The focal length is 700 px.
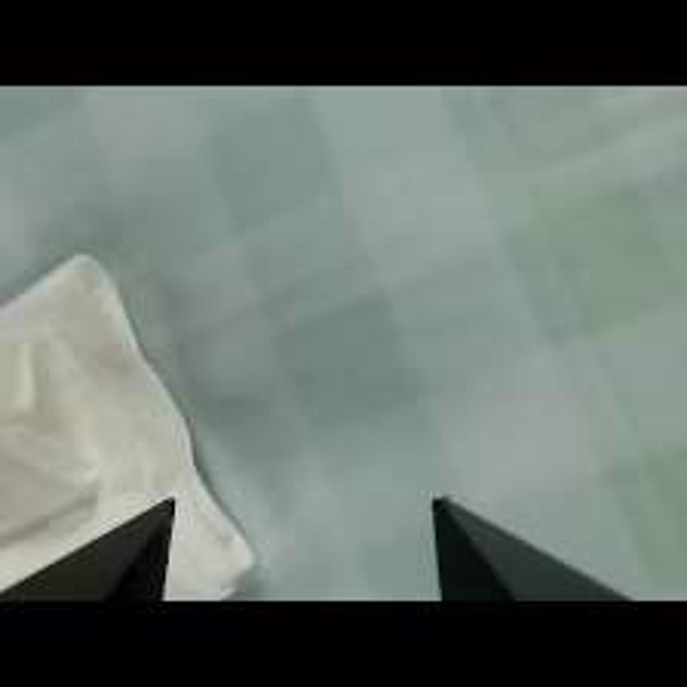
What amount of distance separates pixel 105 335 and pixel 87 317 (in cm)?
1.0

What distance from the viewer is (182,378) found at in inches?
10.00

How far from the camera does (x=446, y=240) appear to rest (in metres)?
0.226

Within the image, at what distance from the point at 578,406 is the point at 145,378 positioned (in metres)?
0.148

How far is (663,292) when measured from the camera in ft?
0.665

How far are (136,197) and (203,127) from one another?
1.42 inches

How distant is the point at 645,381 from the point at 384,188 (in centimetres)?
10.0

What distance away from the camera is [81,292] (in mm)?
266

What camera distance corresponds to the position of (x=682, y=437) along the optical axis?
198 mm

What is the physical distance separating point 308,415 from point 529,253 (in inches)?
3.44

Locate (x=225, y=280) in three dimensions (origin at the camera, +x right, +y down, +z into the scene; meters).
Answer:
(-0.026, -0.036, 0.250)

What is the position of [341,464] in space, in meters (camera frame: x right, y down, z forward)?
(0.014, 0.027, 0.231)

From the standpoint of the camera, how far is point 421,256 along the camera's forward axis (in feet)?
0.749

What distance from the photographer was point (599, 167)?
0.697ft

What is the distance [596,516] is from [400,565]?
0.198 feet

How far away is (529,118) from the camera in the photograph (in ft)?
0.720

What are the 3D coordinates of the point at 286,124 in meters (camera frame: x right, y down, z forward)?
(-0.004, -0.090, 0.245)

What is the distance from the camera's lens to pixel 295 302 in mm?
241
